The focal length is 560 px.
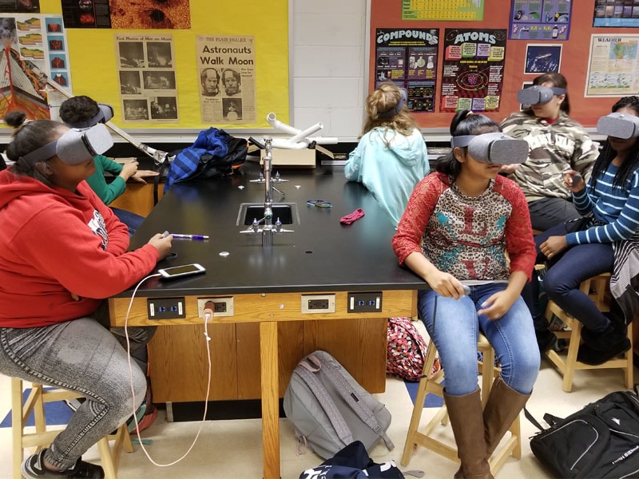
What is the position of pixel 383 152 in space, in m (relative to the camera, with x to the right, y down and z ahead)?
(0.31, -0.43, 2.76)

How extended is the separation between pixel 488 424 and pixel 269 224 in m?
1.05

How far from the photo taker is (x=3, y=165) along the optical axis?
2914 mm

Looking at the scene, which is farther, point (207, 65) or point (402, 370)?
point (207, 65)

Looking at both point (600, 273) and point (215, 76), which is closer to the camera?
point (600, 273)

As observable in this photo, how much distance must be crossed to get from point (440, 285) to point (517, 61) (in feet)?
8.65

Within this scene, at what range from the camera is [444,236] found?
193 cm

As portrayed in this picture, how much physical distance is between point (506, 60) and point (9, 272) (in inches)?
130

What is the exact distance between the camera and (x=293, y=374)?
7.04 ft

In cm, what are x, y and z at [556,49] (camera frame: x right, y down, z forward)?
(157, -126, 374)

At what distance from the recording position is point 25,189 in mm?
1521

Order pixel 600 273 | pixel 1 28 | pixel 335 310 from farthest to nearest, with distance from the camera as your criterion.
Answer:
pixel 1 28
pixel 600 273
pixel 335 310

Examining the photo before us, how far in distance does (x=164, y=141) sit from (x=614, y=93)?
3.09 m

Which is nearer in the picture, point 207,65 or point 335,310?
point 335,310

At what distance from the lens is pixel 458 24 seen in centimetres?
365

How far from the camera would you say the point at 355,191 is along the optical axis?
291 cm

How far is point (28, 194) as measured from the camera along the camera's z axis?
60.2 inches

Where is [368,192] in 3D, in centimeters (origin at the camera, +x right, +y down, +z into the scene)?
(25, -24, 288)

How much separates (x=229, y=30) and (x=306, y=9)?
0.51 meters

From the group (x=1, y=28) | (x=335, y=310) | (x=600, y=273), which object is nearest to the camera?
(x=335, y=310)

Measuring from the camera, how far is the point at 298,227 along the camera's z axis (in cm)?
225

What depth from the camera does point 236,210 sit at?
251cm

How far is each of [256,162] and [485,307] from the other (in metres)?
2.24
